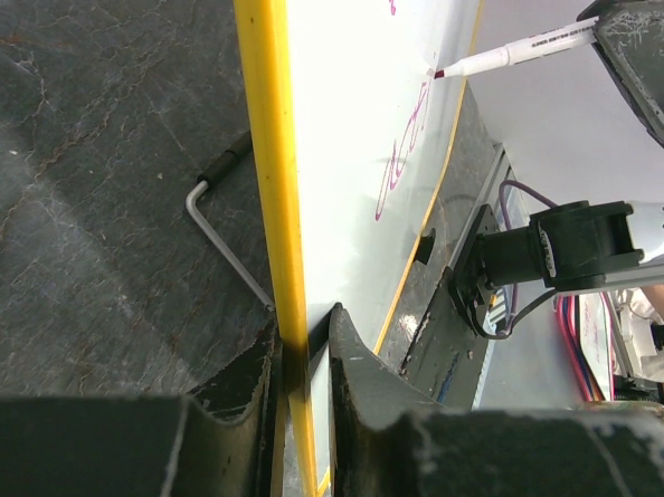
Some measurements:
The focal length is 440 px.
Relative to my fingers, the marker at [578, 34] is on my right.
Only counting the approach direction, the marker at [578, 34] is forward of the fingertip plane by 123 mm.
